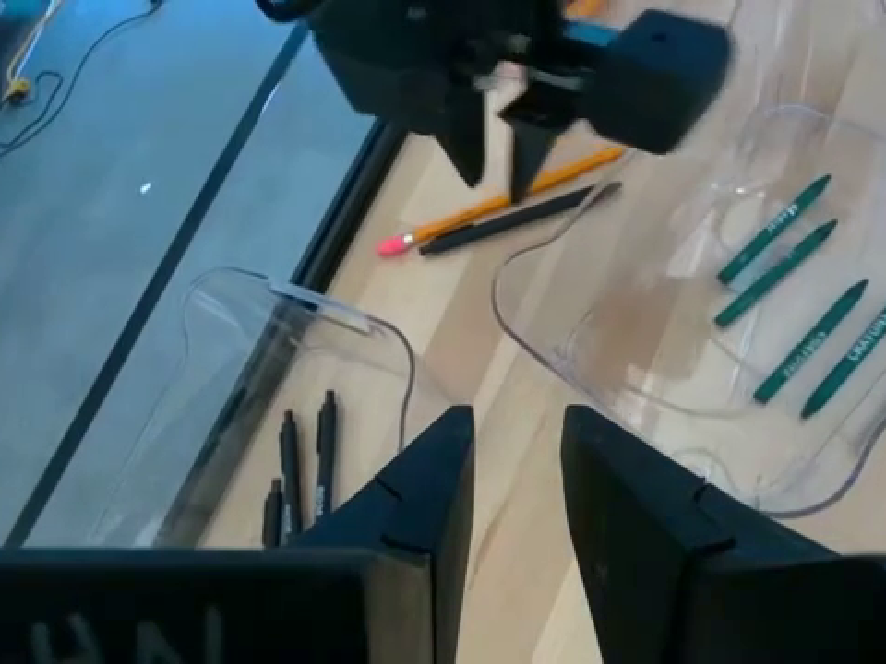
Q1. Suppose a robot drags the pen bin seen at column 885, row 94 a little to the right. Relative to the image, is that away from the centre or toward the centre?
A1. away from the centre

Q2. Which vertical rule-of-thirds line is the pen bin seen at column 885, row 94 nearer to: left or right?
A2. right

